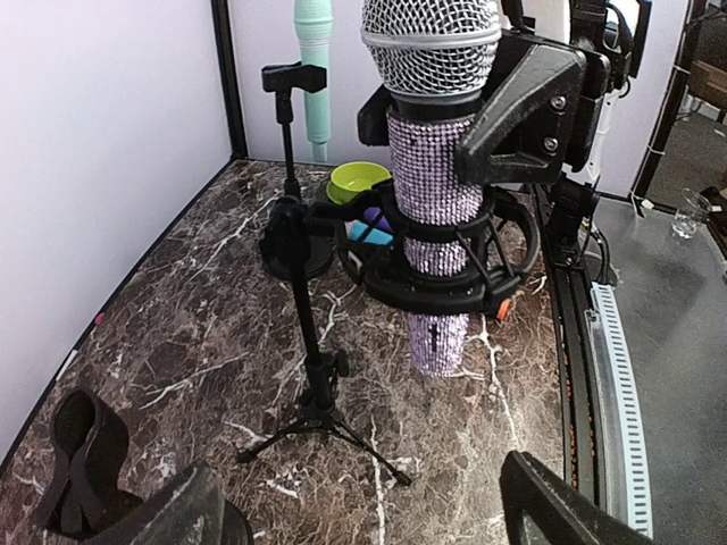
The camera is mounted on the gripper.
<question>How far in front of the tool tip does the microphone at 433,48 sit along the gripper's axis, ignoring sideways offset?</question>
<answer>Approximately 6.4 cm.</answer>
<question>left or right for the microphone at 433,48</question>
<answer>Right.</answer>
